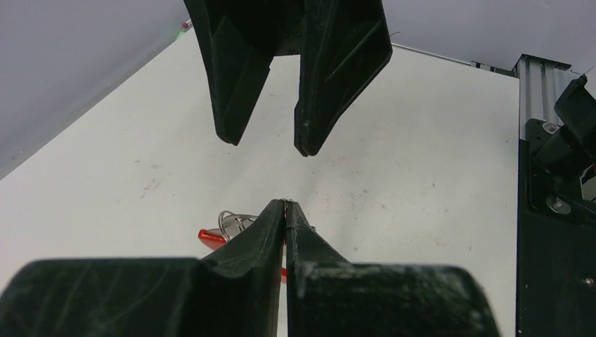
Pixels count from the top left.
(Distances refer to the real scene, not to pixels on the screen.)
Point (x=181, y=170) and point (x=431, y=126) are 42cm apart.
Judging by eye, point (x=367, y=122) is 53cm from the camera.
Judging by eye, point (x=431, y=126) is 52cm from the camera.
